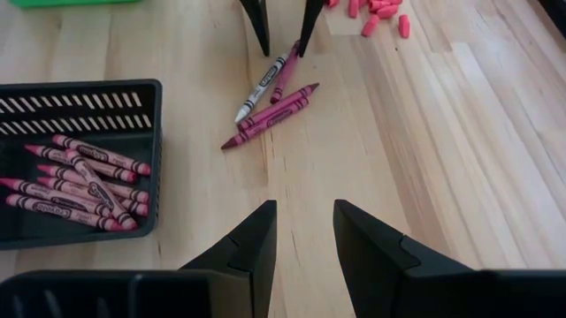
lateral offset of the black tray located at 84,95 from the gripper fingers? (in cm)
left 15.4
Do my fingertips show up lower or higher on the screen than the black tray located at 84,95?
lower
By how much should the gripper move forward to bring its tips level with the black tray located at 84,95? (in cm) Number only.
11.3
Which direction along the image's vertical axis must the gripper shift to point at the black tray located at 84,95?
up
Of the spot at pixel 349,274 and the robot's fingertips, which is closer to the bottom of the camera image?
the spot at pixel 349,274
